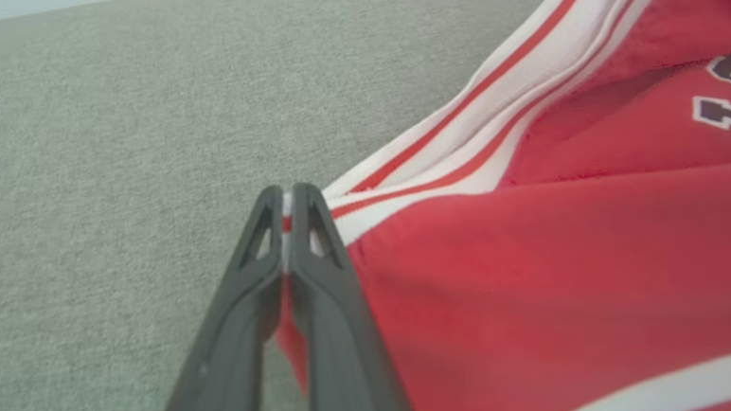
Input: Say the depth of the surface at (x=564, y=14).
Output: 17.9 cm
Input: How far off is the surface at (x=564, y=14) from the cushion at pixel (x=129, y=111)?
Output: 18.7 cm
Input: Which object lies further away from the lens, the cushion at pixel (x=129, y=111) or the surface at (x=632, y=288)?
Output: The cushion at pixel (x=129, y=111)
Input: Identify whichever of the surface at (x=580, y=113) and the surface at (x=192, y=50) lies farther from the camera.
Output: The surface at (x=192, y=50)
